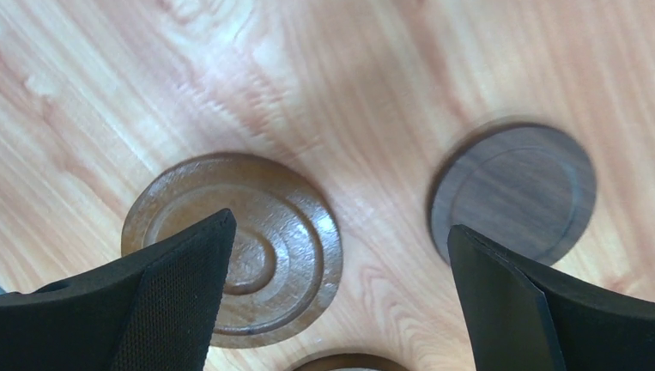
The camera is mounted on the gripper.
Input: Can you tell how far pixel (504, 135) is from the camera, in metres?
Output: 0.174
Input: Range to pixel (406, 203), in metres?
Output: 0.191
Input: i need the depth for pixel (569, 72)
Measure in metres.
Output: 0.170
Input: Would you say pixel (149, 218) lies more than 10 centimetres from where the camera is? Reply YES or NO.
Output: YES
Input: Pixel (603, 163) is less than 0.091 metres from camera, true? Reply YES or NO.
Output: NO
